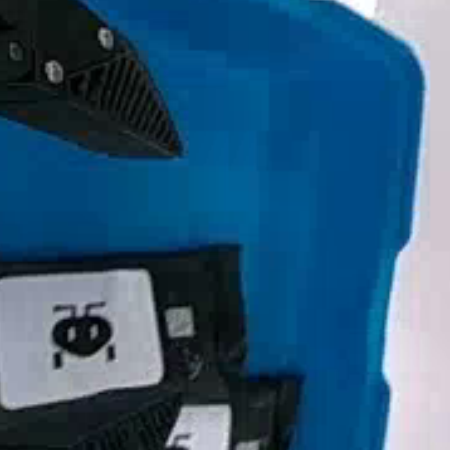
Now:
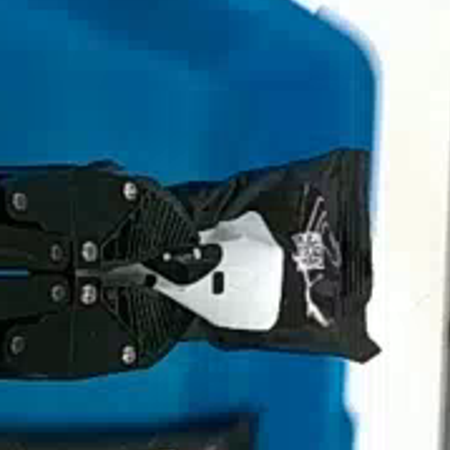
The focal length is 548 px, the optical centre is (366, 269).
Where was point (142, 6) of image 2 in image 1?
[219, 22]
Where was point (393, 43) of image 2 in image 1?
[441, 42]
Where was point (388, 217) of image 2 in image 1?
[428, 206]
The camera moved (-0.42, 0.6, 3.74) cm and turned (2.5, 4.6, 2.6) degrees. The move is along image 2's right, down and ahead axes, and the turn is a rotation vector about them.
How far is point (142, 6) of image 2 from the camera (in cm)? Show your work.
Match in image 1: (219, 22)
Lens distortion: small
With the camera's turn undone = (219, 22) rotated by (-2.5, -4.6, -2.6) degrees = (163, 52)
Parallax in y = 52 − 6 = 46 px
Pixels from centre = 52 − 269 = -217 px
Depth = (focal length × move down − pixels from centre × move ahead) / parallax = (548 × 0.6 − (-217) × 3.74) / 46 = (328.8 − (-811.58)) / 46 = 1140.38 / 46 = 24.8 cm
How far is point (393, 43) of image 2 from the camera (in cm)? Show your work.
Match in image 1: (441, 42)
Lens distortion: small
With the camera's turn undone = (441, 42) rotated by (-2.5, -4.6, -2.6) degrees = (386, 69)
Parallax in y = 69 − 43 = 26 px
Pixels from centre = 69 − 269 = -200 px
Depth = (focal length × move down − pixels from centre × move ahead) / parallax = (548 × 0.6 − (-200) × 3.74) / 26 = (328.8 − (-748)) / 26 = 1076.8 / 26 = 41.4 cm
